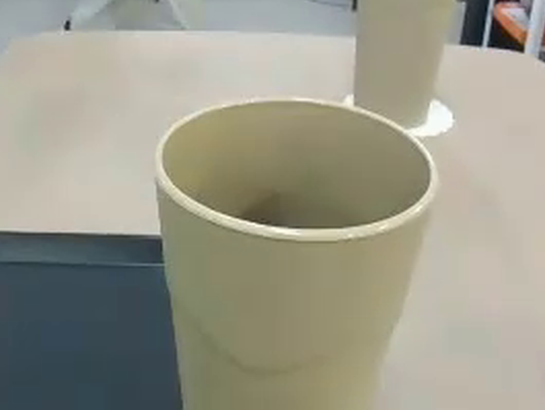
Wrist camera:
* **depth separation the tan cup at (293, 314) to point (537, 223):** 30cm
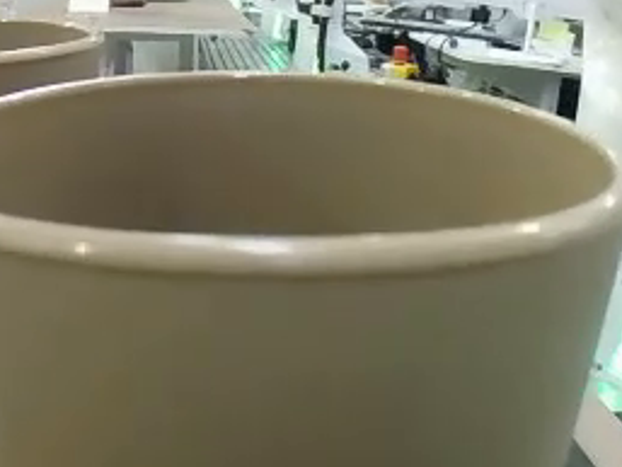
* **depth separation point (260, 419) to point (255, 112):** 6cm
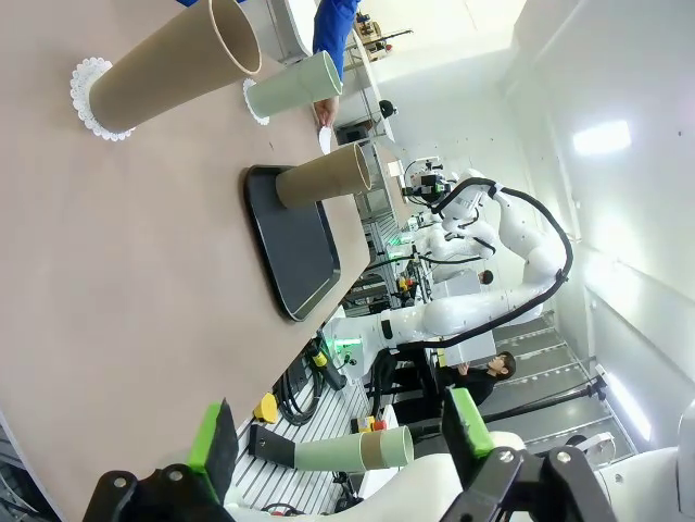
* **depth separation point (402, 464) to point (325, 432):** 23cm
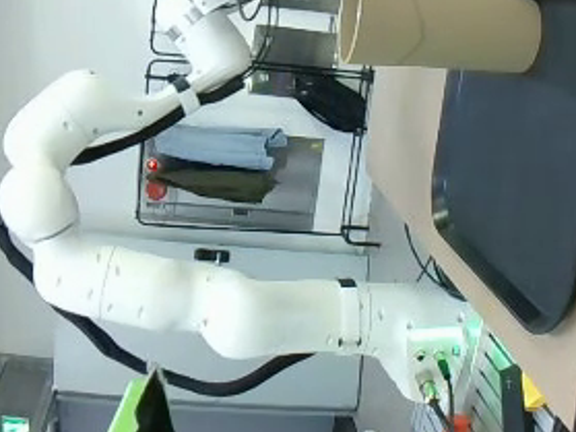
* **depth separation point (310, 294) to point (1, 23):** 303cm
